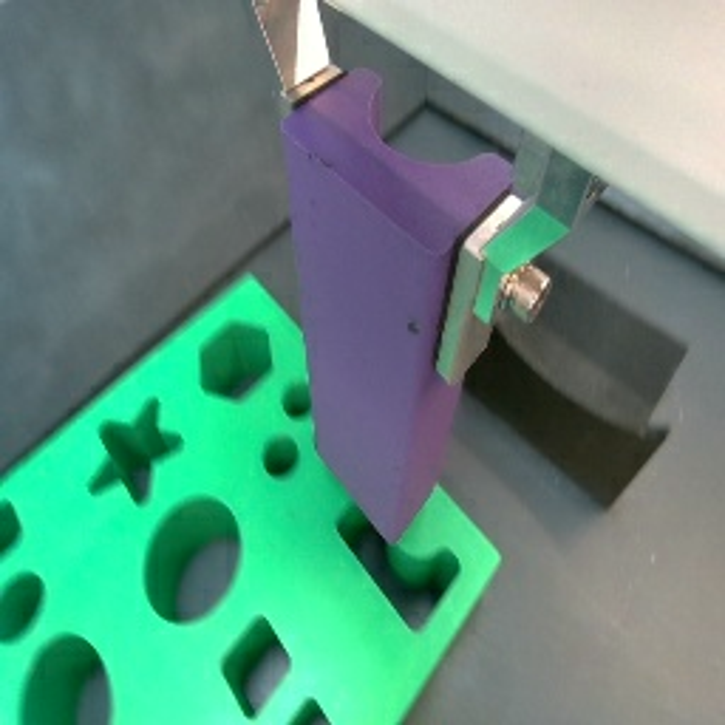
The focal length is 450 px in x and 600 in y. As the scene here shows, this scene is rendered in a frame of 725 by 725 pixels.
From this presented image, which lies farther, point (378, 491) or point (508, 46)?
point (378, 491)

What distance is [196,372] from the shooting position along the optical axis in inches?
11.71

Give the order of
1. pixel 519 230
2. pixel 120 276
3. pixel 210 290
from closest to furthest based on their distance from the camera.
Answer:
pixel 519 230 < pixel 120 276 < pixel 210 290

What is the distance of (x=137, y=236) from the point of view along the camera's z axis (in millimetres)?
360

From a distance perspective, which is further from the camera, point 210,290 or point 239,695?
point 210,290

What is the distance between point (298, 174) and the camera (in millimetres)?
133

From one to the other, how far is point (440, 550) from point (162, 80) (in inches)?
13.87

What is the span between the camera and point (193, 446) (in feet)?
0.891

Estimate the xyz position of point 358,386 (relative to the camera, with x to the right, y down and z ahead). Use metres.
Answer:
(0.002, 0.006, 0.169)

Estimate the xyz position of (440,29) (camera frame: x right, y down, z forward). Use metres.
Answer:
(0.015, -0.043, 0.076)

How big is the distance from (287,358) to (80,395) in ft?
0.566

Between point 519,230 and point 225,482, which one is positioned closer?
point 519,230

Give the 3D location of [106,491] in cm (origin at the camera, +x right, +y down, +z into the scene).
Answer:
(-14.6, 5.6, 25.9)

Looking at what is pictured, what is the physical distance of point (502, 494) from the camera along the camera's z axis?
12.05 inches

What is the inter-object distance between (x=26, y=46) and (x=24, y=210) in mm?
89

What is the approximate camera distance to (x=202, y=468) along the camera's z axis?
0.264 m

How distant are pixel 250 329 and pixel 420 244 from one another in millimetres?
231

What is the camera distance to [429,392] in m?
0.151

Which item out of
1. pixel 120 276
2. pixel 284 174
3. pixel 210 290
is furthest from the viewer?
pixel 284 174

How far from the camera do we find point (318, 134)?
127 mm

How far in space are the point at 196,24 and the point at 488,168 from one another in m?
0.362

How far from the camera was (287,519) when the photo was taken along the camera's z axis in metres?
0.249

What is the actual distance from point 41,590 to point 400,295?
0.256m
